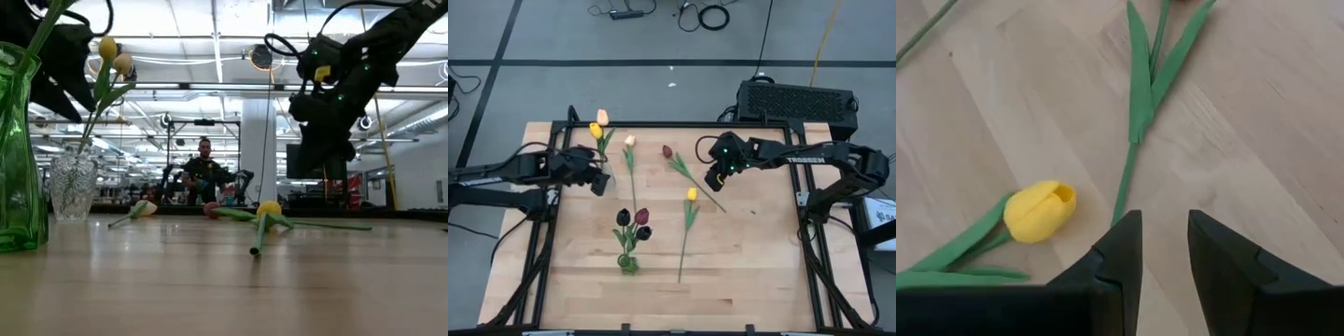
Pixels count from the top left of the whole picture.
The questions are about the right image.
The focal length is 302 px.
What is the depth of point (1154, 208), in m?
0.191
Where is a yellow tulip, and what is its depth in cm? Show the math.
Pixel: (1040, 210)
Edges: (1007, 227), (1075, 195)
Size in pixels = √((1075 - 1007)² + (227 - 195)²) = 75 px
Physical size ≈ 4.4 cm
Depth = focal length × physical size / size in pixels = 302 × 4.4 / 75 = 17.7 cm
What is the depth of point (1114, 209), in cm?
19.6
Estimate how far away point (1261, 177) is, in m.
0.182
